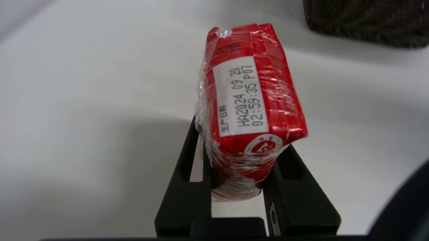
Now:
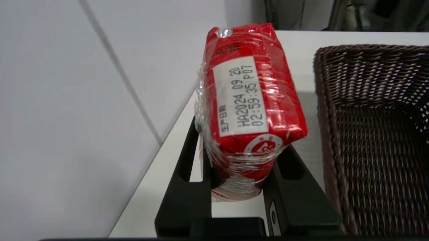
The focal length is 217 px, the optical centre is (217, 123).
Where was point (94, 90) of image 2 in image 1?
out of view
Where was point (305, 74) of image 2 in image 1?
out of view
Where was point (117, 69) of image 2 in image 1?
out of view
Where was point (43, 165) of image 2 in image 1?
out of view
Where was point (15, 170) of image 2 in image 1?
out of view
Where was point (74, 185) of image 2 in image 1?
out of view
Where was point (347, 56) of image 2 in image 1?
out of view
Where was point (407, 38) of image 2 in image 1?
out of view
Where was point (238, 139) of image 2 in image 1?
on the gripper
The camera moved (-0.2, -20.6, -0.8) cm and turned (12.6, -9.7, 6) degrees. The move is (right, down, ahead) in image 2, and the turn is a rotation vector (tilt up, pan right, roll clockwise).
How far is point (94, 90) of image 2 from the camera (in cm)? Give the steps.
Match in image 1: out of view, so can't triangulate
Depth by eye ≈ 24.5 cm
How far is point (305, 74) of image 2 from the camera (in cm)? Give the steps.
Match in image 1: out of view, so can't triangulate
Depth by eye ≈ 45.3 cm
